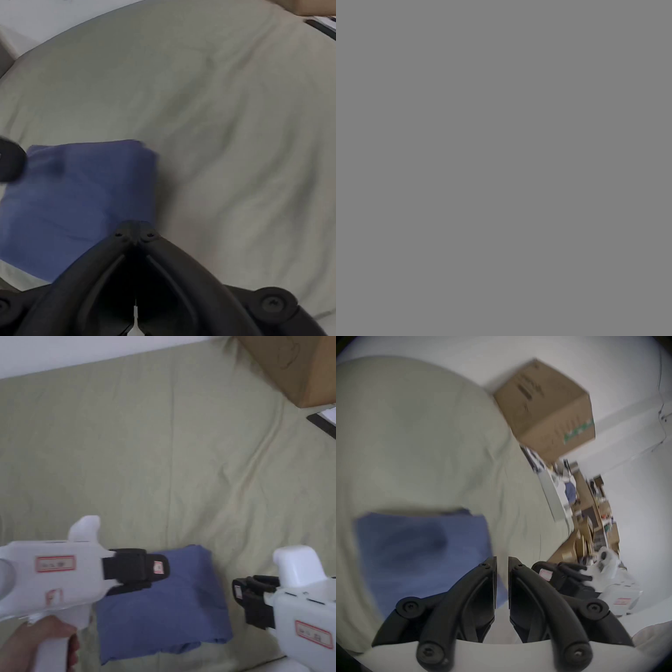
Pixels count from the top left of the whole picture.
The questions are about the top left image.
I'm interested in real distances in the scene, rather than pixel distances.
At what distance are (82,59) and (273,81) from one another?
0.510 metres

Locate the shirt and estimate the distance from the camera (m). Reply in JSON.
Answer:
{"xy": [81, 190], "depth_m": 0.218}

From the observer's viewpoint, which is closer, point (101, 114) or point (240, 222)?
point (240, 222)

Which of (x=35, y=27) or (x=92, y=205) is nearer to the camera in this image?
(x=92, y=205)

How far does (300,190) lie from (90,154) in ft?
0.799

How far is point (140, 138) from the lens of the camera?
0.275m

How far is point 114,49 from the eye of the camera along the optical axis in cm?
46.7

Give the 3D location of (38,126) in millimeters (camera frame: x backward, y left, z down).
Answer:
(-360, 275, -82)

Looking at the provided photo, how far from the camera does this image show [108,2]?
0.786 metres

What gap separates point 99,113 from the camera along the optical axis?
0.329 meters

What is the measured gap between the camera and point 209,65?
0.327 m

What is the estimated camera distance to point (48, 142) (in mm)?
322

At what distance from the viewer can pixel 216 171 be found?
226 mm

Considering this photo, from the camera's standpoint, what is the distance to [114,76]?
1.257 ft

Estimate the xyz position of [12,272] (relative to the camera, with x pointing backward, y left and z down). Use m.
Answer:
(-0.200, 0.206, 0.159)

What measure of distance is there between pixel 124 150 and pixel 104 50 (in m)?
0.434

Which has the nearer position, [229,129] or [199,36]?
[229,129]

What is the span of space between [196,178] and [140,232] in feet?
0.464
